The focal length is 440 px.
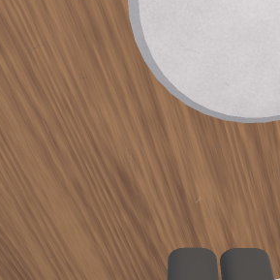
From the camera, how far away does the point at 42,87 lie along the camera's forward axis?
0.639 ft

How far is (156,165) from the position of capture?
207 millimetres

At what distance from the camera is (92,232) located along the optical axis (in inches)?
9.10

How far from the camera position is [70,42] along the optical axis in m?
0.183

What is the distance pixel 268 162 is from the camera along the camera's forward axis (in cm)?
20.0

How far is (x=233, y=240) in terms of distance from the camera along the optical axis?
22.4 centimetres

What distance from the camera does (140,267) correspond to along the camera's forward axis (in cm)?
24.0

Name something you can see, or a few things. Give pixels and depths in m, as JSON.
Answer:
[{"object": "can", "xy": [261, 11], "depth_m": 0.135}]
